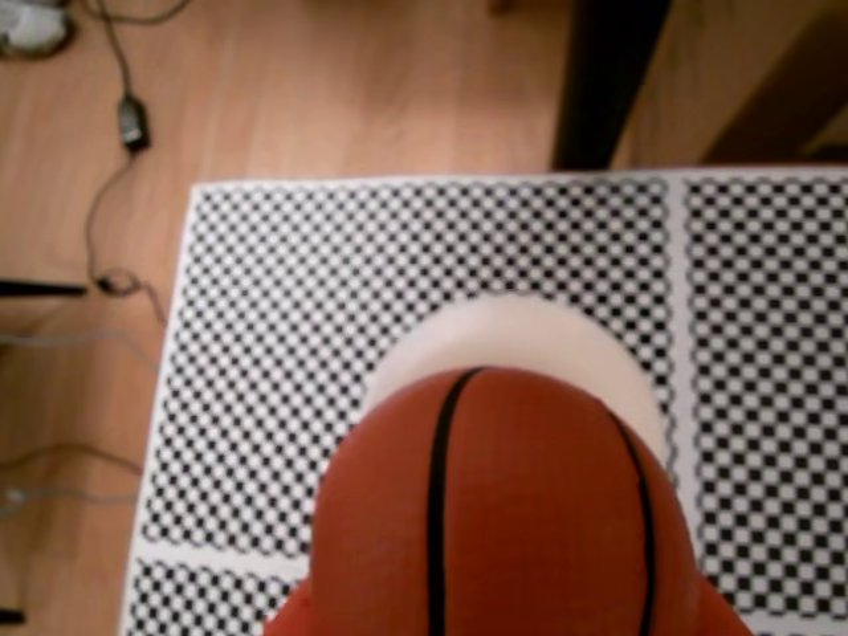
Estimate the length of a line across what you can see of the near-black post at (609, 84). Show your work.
Physical size ≈ 3.3 cm
Endpoints: (565, 78), (639, 89)
Apparent size = √((639 − 565)² + (89 − 78)²) = 75 px
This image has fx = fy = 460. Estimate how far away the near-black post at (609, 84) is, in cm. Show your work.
Depth = focal length × physical size ÷ apparent size = 460 × 3.3 ÷ 75 = 20.2 cm
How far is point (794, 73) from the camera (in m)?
0.33
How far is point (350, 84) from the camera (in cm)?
98.3
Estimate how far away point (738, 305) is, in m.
0.22
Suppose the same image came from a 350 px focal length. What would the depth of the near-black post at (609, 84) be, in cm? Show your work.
Depth = focal length × physical size ÷ apparent size = 350 × 3.3 ÷ 75 = 15.4 cm
